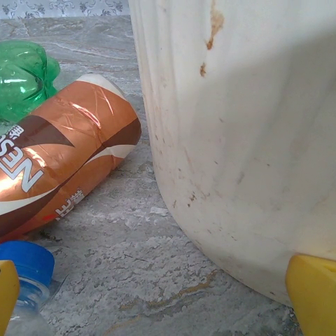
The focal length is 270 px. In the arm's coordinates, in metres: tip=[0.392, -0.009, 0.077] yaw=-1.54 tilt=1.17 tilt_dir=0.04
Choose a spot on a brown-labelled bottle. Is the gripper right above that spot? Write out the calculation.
Brown-labelled bottle: at (43, 175)
Spot straight below the gripper: (155, 315)
Error right in the image: about -0.053 m
Error up in the image: about 0.052 m
Image right, in the arm's axes = (cos(yaw), sin(yaw)) = (cos(-1.54), sin(-1.54)) = (0.031, -1.000)
Image up, in the arm's axes = (-sin(yaw), cos(yaw)) = (1.000, 0.031)
Move = error right * image right + error up * image up = -0.053 * (0.031, -1.000) + 0.052 * (1.000, 0.031) = (0.050, 0.055) m
Target = tip + move = (0.392, -0.009) + (0.050, 0.055) = (0.442, 0.046) m
Length of the move = sqrt(0.050^2 + 0.055^2) = 0.074 m
Lined up (within 0.02 m)? 0.074 >= 0.02, so no
